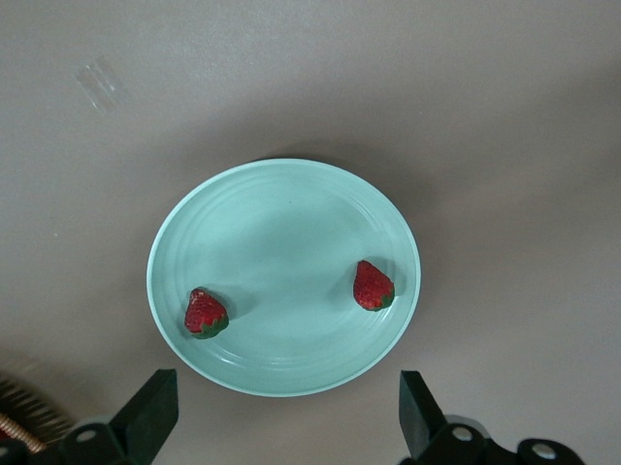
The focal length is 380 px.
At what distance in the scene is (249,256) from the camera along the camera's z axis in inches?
11.18

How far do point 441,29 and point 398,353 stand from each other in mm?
259

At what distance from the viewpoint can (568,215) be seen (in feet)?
0.994

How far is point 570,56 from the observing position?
0.839ft

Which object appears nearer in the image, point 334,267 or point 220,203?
point 220,203

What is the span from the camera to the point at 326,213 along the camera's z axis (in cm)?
27.7

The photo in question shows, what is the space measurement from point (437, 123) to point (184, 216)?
0.612 ft

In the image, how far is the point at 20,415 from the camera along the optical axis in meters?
0.320

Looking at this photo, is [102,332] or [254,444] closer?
[102,332]

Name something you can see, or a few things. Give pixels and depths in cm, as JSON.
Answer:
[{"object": "plate", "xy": [282, 233], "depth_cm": 28.0}]

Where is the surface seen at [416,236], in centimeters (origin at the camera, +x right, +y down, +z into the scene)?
(8.1, 0.0, 29.6)

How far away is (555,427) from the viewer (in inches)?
15.71

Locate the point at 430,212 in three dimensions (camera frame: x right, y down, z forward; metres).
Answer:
(0.090, -0.019, 0.289)

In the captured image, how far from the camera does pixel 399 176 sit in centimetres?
27.6

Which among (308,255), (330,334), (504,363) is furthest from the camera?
(504,363)

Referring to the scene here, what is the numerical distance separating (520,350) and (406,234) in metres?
0.191

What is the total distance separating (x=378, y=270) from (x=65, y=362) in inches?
10.50

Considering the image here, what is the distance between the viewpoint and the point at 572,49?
0.254 meters
